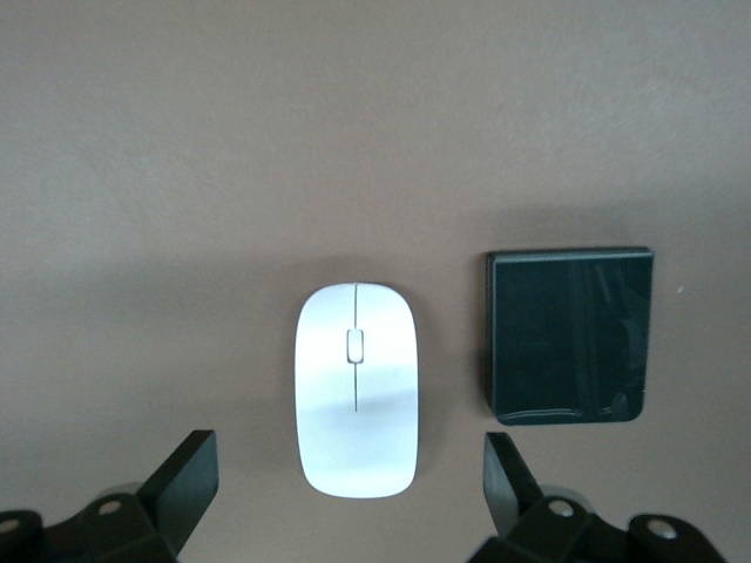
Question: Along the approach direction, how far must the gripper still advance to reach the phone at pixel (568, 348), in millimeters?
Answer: Roughly 51 millimeters.

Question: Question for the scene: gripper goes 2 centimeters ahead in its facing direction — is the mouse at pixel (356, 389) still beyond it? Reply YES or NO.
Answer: YES

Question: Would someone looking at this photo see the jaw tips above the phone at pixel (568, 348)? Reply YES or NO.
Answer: NO.

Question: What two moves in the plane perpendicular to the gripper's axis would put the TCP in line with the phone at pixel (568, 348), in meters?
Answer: The in-plane displacement from the gripper axis to the phone at pixel (568, 348) amounts to 0.099 meters to the right and 0.029 meters up.

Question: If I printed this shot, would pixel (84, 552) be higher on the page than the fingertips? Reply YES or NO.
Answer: NO.

